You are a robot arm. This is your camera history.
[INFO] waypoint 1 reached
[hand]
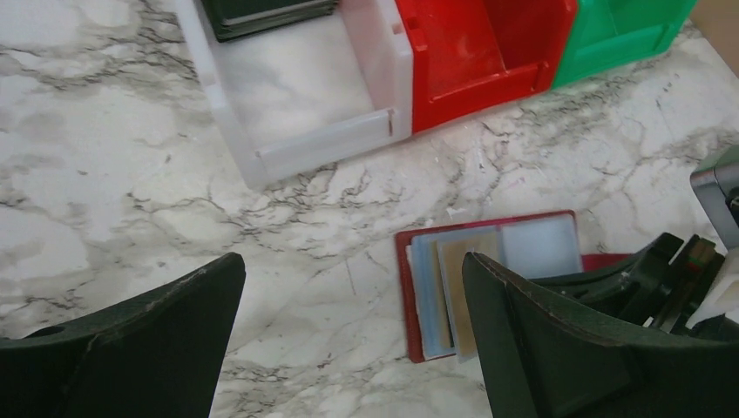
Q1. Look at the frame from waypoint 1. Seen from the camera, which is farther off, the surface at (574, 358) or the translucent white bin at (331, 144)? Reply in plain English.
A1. As for the surface at (574, 358) and the translucent white bin at (331, 144), the farther away is the translucent white bin at (331, 144).

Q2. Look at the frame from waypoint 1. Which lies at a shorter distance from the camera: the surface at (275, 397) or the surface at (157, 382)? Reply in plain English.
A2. Of the surface at (275, 397) and the surface at (157, 382), the one in front from the camera's view is the surface at (157, 382).

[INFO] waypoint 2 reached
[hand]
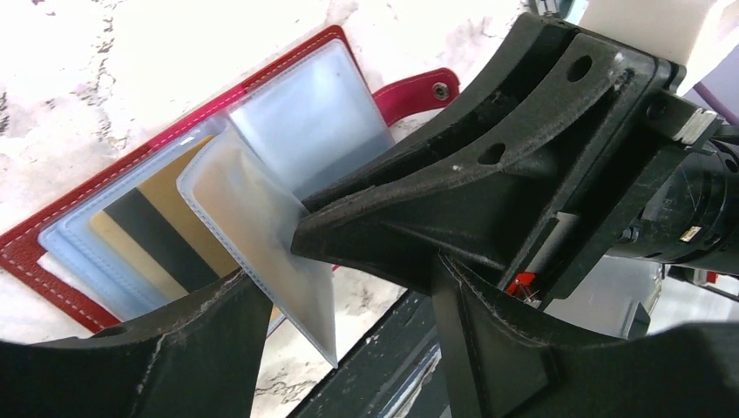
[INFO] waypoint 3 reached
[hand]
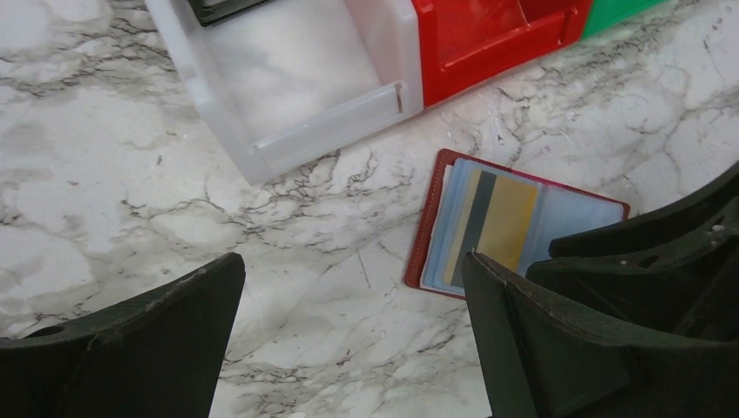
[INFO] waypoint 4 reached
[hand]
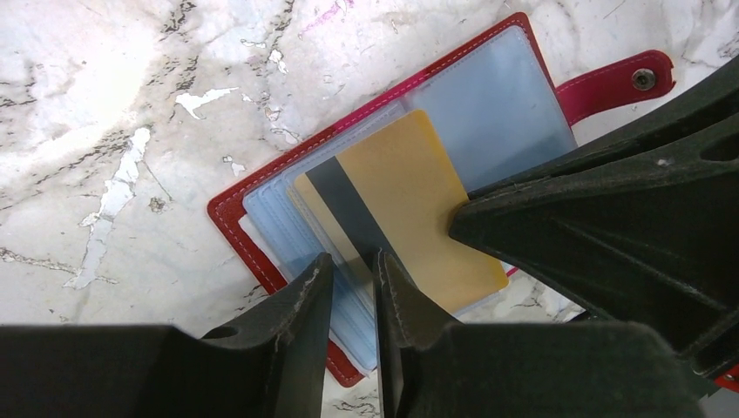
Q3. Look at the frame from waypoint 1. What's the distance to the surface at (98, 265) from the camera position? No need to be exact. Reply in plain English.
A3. The surface at (98, 265) sits 26 cm from the camera.

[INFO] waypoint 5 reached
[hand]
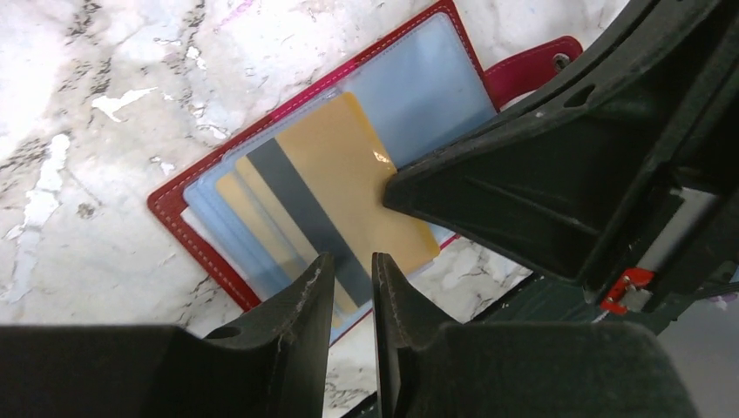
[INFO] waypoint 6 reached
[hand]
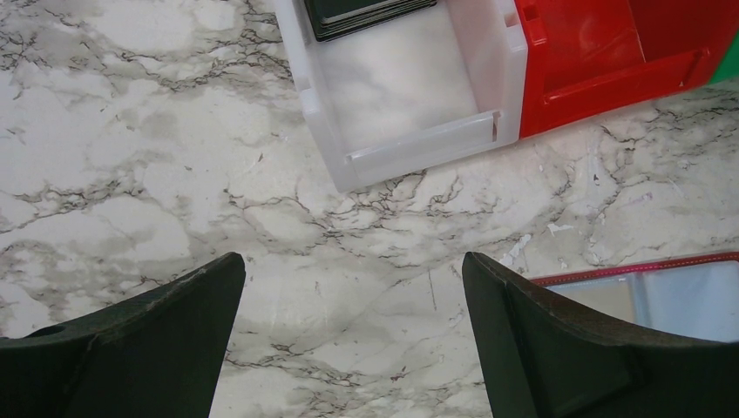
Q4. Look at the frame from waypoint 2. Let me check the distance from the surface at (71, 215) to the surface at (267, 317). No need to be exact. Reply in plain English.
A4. Between the surface at (71, 215) and the surface at (267, 317), the distance is 7 cm.

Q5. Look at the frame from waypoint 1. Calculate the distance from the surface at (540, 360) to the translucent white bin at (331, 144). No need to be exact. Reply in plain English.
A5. The distance from the surface at (540, 360) to the translucent white bin at (331, 144) is 20 cm.

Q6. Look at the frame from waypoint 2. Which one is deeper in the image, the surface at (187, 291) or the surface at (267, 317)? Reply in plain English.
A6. Of the two, the surface at (267, 317) and the surface at (187, 291), the farther is the surface at (187, 291).

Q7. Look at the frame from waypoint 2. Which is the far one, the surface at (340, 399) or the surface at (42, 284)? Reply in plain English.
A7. Given the surface at (340, 399) and the surface at (42, 284), the farther one from the lens is the surface at (340, 399).

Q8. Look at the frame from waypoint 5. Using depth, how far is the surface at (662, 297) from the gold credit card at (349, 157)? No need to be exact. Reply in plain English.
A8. Between the surface at (662, 297) and the gold credit card at (349, 157), the distance is 12 cm.

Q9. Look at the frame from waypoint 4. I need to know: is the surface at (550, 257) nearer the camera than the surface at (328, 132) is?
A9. yes

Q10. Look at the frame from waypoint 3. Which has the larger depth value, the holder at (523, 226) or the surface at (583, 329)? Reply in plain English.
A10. Checking the holder at (523, 226) against the surface at (583, 329), the farther from the camera turns out to be the holder at (523, 226).

